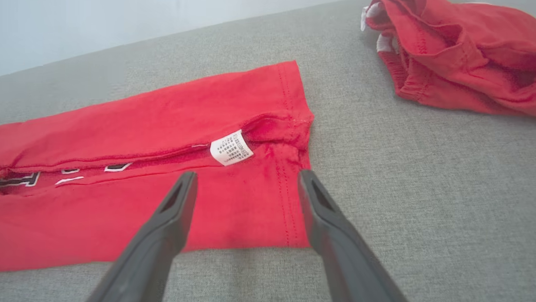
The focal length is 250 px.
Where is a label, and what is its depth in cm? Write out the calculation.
Location: (228, 148)
Edges: (213, 157), (245, 143)
Apparent size = sqrt((245 - 213)**2 + (157 - 143)**2) = 35 px
True size ~ 2.5 cm
Distance = focal length * true size / apparent size = 250 * 2.5 / 35 = 17.9 cm
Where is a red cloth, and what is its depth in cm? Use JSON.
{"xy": [43, 225], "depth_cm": 18.8}
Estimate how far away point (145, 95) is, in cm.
22.9
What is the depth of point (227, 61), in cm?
28.9
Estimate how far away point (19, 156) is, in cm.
21.4
